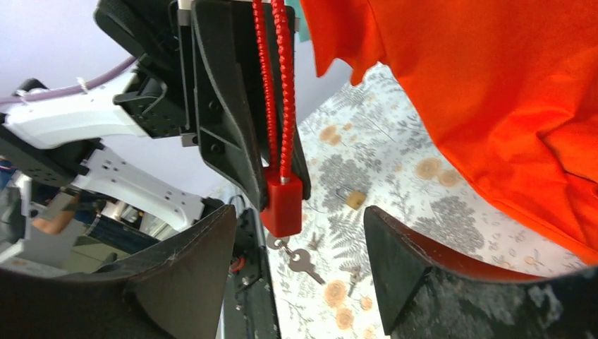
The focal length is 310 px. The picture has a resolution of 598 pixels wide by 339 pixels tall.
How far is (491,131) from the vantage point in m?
0.365

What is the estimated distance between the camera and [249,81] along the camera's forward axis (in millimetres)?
198

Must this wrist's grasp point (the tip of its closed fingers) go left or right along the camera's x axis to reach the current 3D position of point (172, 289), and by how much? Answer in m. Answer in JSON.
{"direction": "left", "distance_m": 0.033}

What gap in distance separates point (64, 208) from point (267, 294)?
0.687 m

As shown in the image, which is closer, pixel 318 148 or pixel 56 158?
pixel 56 158

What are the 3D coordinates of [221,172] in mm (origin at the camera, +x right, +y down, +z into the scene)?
(-51, 0, 196)

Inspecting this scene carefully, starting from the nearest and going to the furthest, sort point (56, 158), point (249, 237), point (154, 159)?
point (56, 158) < point (249, 237) < point (154, 159)

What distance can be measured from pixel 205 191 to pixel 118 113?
0.632 meters

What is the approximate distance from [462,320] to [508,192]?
1.191 feet

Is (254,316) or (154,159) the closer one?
(254,316)

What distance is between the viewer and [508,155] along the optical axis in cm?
36.1

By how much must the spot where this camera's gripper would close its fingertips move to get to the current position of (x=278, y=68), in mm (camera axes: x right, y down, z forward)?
(-14, -83, 40)

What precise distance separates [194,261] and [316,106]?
77.0cm

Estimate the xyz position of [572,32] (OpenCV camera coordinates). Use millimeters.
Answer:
(242, -125, 271)

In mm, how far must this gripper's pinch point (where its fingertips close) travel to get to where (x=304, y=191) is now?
21

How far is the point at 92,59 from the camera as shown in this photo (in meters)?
0.648

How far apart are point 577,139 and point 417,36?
0.628ft

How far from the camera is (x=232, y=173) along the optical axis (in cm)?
19.3

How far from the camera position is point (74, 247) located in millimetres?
2409

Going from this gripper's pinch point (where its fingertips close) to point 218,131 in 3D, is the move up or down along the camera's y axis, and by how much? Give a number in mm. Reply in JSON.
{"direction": "up", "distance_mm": 45}

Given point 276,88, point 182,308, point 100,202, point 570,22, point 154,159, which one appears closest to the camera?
point 182,308

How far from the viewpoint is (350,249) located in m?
0.483

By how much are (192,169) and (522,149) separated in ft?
2.546

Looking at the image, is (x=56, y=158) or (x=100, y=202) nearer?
(x=56, y=158)

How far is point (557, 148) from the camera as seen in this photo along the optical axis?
0.319 metres

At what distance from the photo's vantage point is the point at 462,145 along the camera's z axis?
374 millimetres

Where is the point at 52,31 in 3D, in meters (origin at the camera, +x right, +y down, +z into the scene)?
(-0.498, -0.283, 0.603)
